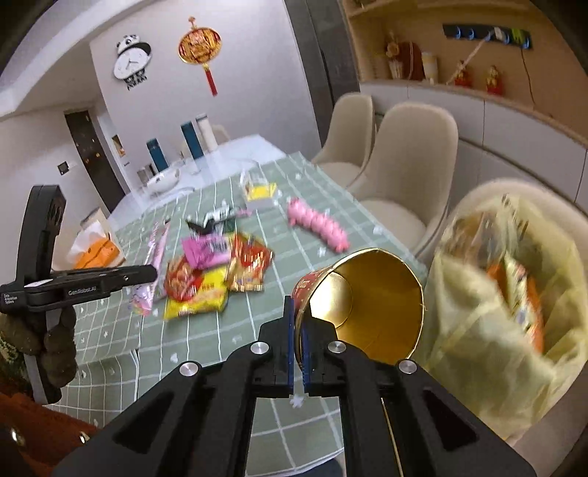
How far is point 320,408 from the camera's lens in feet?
0.597

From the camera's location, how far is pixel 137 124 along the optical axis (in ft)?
4.754

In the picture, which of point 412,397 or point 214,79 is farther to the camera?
point 214,79

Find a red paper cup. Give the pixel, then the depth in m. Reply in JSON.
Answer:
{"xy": [371, 305], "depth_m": 0.151}

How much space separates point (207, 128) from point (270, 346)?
125.6cm

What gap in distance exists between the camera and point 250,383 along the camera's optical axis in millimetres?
64

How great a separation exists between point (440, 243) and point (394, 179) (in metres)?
0.751

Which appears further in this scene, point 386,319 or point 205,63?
point 205,63

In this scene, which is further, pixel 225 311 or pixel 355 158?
pixel 355 158

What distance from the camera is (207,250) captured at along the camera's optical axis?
1.092 ft

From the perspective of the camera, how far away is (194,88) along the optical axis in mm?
1458

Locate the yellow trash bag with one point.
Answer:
[489, 330]

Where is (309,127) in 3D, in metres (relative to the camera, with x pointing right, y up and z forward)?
(0.147, 1.158, 1.980)

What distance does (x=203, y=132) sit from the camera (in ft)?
3.409

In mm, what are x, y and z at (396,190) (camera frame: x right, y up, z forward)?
(449, 248, 910)

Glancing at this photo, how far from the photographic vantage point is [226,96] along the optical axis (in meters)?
1.598

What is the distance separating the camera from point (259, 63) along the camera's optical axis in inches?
58.63

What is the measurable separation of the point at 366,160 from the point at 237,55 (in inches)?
58.70

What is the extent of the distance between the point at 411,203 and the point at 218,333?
88.6 cm
